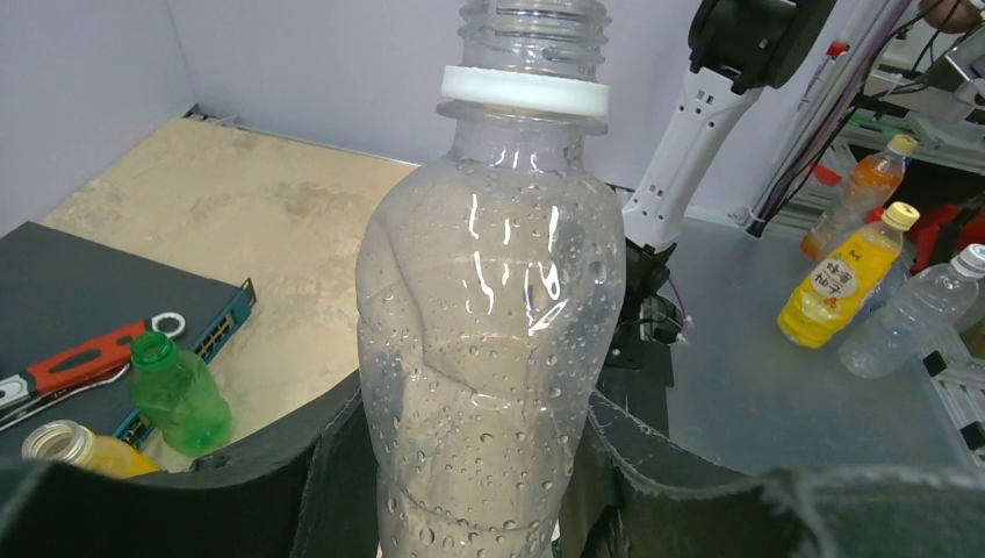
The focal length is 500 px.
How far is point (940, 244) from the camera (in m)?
0.844
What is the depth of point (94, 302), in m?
0.541
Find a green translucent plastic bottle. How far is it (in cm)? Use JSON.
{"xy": [179, 401], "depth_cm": 42.7}
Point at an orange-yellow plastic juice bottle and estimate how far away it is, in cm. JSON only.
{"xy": [826, 302], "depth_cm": 65.4}
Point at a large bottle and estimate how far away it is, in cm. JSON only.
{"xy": [490, 267], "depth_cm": 8.5}
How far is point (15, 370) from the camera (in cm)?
47.6
